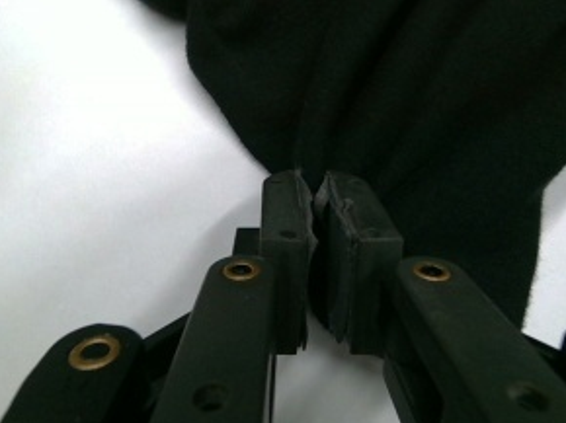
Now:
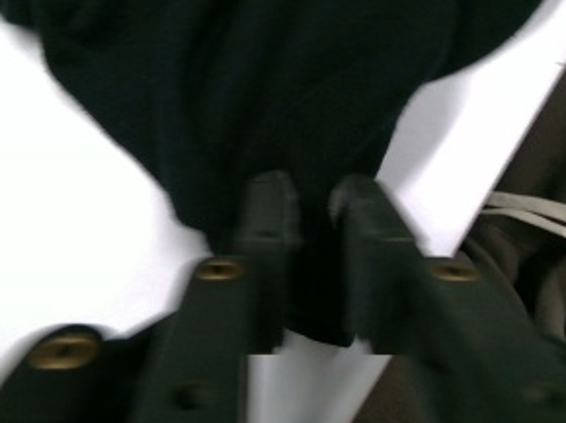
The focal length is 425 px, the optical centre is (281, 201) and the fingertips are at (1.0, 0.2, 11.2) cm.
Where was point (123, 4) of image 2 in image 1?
[274, 10]
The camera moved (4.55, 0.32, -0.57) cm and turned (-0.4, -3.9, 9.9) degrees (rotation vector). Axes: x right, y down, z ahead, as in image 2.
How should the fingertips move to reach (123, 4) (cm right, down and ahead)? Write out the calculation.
Match in image 1: (274, 10)
Lens distortion: small
Corrected for the turn = (274, 10) rotated by (0.4, 3.9, -9.9) degrees = (270, 8)
Shift in x = 270 - 123 = 147 px
Pixels from centre = 270 - 281 = -11 px
Depth = (focal length * move right - pixels from centre * move ahead) / shift = (425 * 4.55 - (-11) * (-0.57)) / 147 = (1933.75 - 6.27) / 147 = 1927.48 / 147 = 13.1 cm
Right of the camera = (x - centre x) * depth / focal length = (123 - 281) * 13.1 / 425 = -4.9 cm
Down from the camera = (y - centre y) * depth / focal length = (4 - 201) * 13.1 / 425 = -6.1 cm
Offset = (right, down, depth) - fingertips = (-4.9, -6.1, 13.1) - (1.0, 0.2, 11.2) = (-5.9, -6.3, 1.9) cm
Is that point where the fingertips would close? no
